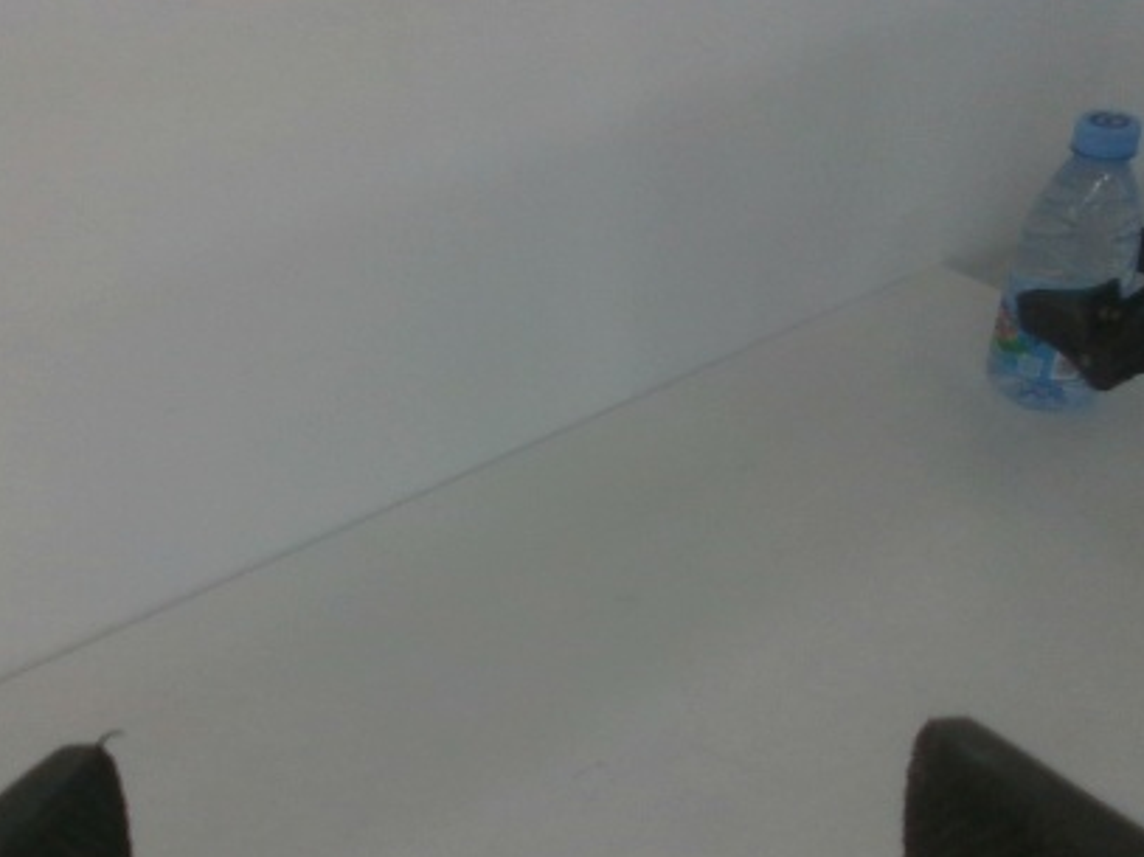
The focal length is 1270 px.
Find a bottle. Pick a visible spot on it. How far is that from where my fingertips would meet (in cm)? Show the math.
Where the fingertips would meet: at (520, 830), depth ≈ 11.9 cm
Bottle: at (1080, 234), depth ≈ 65.9 cm
Forward = object depth − fingertip depth = 65.9 − 11.9 = 54.0 cm
Right of the fingertips ≈ 30.6 cm
Down from the fingertips ≈ -16.7 cm
Straight-line distance = √(forward² + right² + down²) = √(54.0² + 30.6² + (-16.7)²) = 64.3 cm
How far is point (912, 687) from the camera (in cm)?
58.9
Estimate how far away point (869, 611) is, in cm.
63.1
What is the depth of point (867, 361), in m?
0.810
